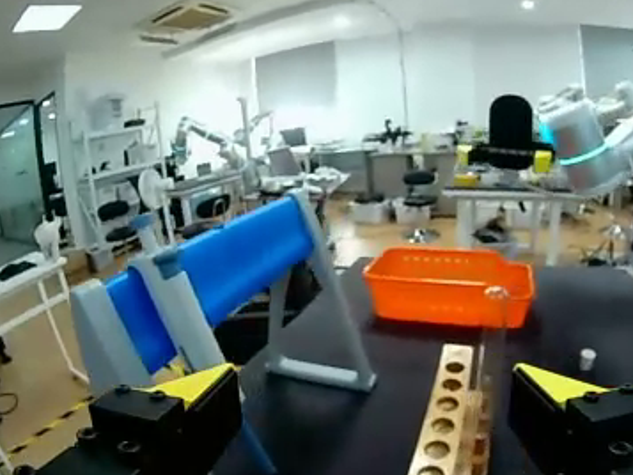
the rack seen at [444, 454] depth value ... 27.4 centimetres
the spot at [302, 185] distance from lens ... 222.7 centimetres
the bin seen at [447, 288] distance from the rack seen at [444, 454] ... 33.6 centimetres
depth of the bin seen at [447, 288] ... 57.4 centimetres
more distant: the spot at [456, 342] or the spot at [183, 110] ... the spot at [183, 110]
